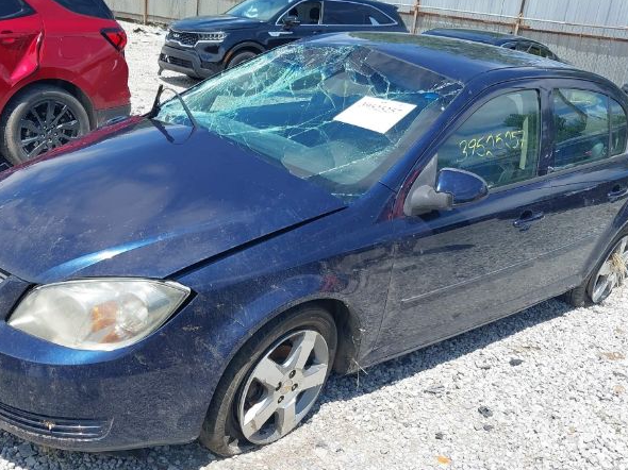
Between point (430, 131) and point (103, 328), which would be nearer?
point (103, 328)

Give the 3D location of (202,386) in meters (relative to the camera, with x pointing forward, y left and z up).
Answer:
(2.58, 0.42, -0.57)

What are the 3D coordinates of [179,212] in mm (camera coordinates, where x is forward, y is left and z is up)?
(2777, 541, 92)

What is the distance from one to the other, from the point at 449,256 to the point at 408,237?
0.36 metres

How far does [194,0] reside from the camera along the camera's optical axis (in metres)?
21.9

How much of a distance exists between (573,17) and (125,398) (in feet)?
57.5

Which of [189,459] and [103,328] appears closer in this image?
[103,328]

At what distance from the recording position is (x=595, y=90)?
4.43 m

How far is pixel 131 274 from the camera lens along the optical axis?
97.4 inches

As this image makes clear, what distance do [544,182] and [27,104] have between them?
423cm

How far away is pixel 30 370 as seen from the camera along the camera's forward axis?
7.82 feet

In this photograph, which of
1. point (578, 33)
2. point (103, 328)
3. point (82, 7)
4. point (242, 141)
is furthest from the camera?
point (578, 33)

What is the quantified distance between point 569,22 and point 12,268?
17.2 metres

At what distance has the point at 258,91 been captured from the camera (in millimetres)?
3941

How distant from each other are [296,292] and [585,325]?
2844mm

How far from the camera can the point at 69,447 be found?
2.49 m

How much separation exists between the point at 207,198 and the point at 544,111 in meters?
2.07

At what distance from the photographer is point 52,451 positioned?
2.79 metres

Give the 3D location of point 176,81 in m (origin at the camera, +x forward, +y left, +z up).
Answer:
(12.56, 2.50, 2.78)

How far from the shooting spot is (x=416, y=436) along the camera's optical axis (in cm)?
332

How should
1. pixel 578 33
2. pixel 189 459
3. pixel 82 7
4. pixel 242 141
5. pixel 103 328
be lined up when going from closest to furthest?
pixel 103 328, pixel 189 459, pixel 242 141, pixel 82 7, pixel 578 33

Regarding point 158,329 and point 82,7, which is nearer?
point 158,329

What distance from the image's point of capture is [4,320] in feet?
8.07
